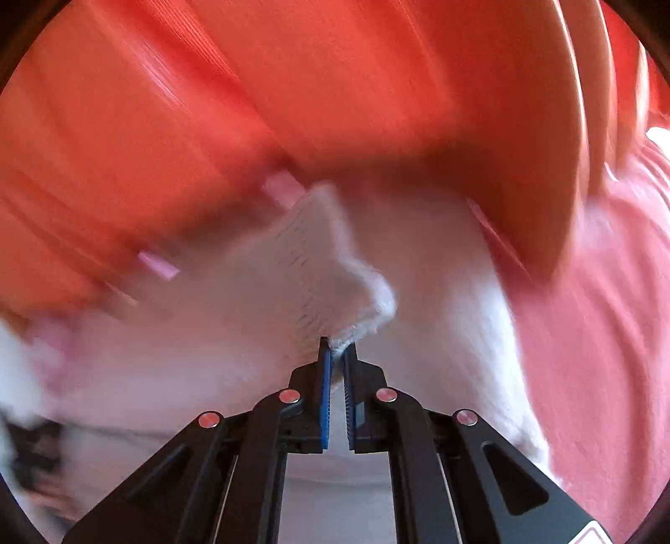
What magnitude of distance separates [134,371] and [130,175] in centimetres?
23.1

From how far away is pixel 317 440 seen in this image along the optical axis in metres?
0.064

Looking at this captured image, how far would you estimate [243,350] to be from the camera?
15.7 centimetres

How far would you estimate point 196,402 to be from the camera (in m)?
0.138

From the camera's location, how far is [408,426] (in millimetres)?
62

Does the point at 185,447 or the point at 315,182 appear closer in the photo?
the point at 185,447

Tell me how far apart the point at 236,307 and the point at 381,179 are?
16.6cm

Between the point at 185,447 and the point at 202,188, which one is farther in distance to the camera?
the point at 202,188

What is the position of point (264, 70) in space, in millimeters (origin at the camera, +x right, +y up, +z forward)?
(-61, 174, 157)

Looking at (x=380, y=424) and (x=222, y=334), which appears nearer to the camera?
(x=380, y=424)

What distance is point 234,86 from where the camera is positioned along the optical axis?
0.576 feet

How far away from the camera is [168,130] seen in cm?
20.5

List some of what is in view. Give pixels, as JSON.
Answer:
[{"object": "ribbed white hem", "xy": [318, 268]}]

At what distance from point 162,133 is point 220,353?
0.245 metres

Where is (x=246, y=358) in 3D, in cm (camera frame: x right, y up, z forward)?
(-5.8, -5.1, 15.2)

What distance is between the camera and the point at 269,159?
0.237 m

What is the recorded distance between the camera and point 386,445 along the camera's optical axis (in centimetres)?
6.5

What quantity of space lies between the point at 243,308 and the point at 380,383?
4.88 inches
